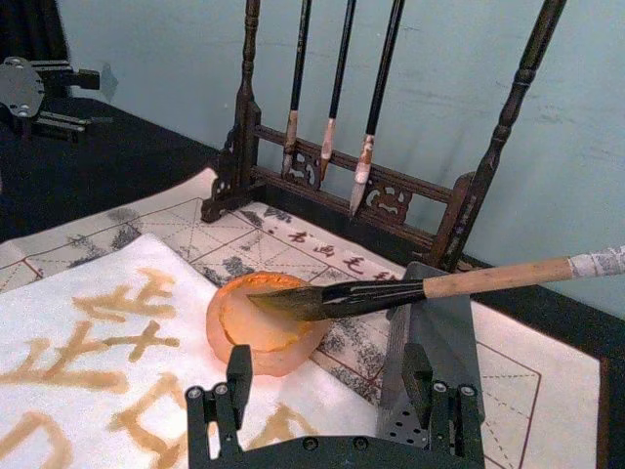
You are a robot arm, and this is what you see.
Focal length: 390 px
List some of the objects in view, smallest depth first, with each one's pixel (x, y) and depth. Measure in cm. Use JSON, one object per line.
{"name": "large calligraphy brush", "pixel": [355, 298], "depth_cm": 26.2}
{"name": "printed calligraphy mat", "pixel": [99, 359], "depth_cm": 26.6}
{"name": "orange ceramic bowl", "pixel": [278, 346], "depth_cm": 27.2}
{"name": "printed calligraphy mat", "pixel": [540, 394], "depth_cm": 28.5}
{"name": "large calligraphy brush", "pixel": [362, 169], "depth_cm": 34.7}
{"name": "large calligraphy brush", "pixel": [327, 144], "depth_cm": 36.0}
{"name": "dark wooden brush rack", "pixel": [379, 225], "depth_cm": 37.1}
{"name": "large calligraphy brush", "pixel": [291, 130], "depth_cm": 37.4}

